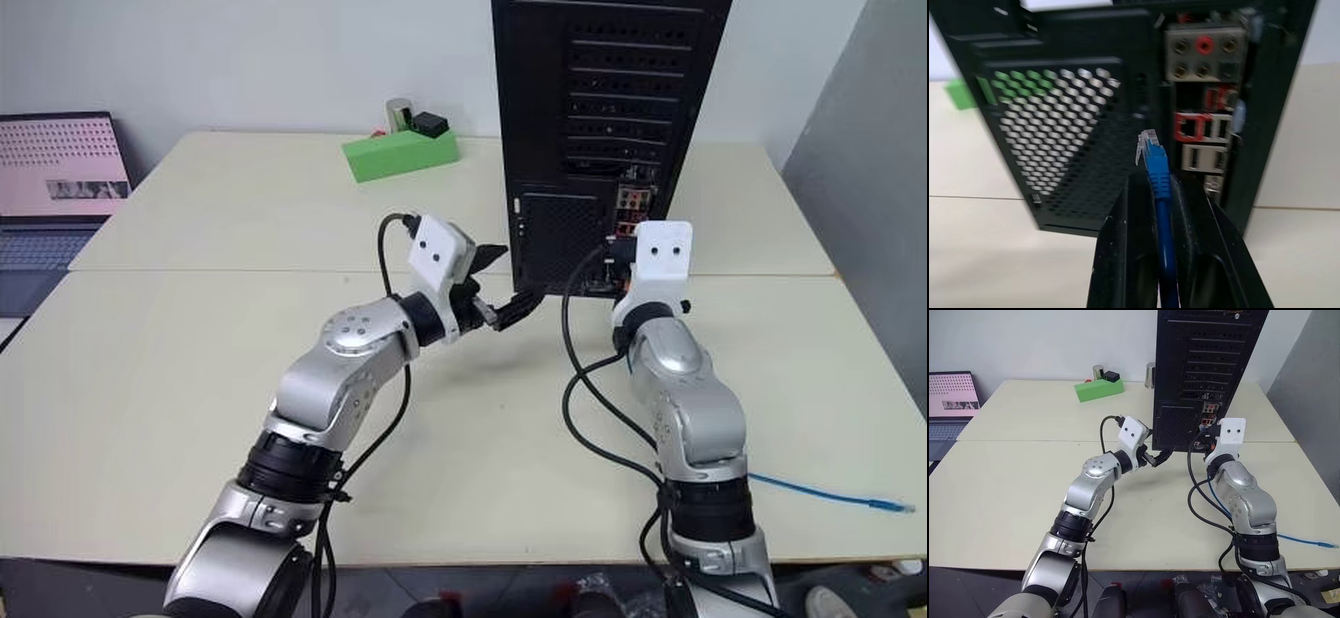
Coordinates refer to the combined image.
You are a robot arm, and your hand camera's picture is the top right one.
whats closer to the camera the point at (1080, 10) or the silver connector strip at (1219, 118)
That's the point at (1080, 10).
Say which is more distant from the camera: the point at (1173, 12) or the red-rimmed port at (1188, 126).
Probably the red-rimmed port at (1188, 126).
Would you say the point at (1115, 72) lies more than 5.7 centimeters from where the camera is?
yes
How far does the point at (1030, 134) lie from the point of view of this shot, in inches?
I'd say 7.0 inches.
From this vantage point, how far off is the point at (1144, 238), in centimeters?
Estimated at 6.0 centimeters.
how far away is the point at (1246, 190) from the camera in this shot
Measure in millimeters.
Estimated at 180 millimeters.
